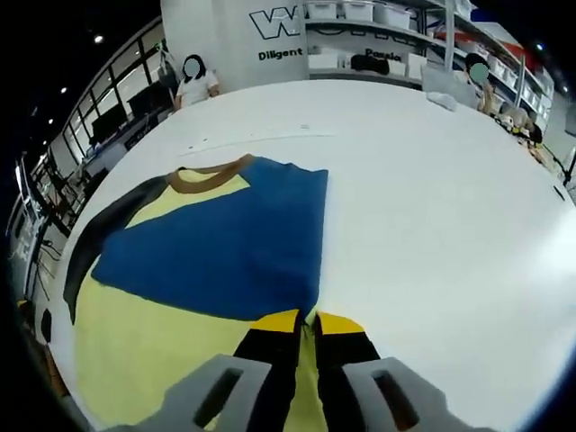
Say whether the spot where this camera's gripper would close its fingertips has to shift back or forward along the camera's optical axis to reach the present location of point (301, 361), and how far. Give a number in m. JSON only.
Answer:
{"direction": "back", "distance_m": 0.031}

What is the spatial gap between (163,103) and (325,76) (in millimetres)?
1967

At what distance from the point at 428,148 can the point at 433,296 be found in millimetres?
250

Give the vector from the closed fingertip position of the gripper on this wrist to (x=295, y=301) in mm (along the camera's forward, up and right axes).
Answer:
(-10, 6, -14)

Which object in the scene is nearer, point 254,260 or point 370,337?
point 370,337

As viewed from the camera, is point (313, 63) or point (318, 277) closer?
point (318, 277)

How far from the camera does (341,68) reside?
4.125 feet

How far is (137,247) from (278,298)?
18.3 centimetres

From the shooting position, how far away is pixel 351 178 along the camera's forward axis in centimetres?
20.2

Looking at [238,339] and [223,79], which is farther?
[223,79]

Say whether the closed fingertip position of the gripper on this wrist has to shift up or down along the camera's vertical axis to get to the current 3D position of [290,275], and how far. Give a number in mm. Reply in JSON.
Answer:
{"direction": "up", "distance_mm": 21}

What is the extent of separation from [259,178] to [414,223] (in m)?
0.168

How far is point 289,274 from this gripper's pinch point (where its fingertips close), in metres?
0.029

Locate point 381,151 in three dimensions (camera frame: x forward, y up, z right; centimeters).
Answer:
(23.5, 10.5, 11.5)

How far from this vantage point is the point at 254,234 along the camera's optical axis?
0.504ft

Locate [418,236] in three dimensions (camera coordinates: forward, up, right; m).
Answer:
(0.148, -0.009, 0.109)

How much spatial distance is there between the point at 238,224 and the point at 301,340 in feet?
0.360

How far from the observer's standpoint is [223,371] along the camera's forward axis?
0.049m

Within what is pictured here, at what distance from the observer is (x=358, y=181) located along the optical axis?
0.652 ft

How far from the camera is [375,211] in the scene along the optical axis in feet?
0.562

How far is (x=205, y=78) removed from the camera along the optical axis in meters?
1.346

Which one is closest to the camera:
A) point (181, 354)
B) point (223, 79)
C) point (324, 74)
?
point (181, 354)

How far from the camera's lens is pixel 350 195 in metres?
0.187

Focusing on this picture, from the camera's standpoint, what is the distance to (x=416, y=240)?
0.146 m

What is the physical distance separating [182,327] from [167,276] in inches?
1.95

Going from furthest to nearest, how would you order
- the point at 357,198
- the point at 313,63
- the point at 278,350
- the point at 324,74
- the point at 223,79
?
the point at 223,79 → the point at 324,74 → the point at 313,63 → the point at 357,198 → the point at 278,350

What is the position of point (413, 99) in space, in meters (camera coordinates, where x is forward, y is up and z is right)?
(0.453, 0.434, 0.390)
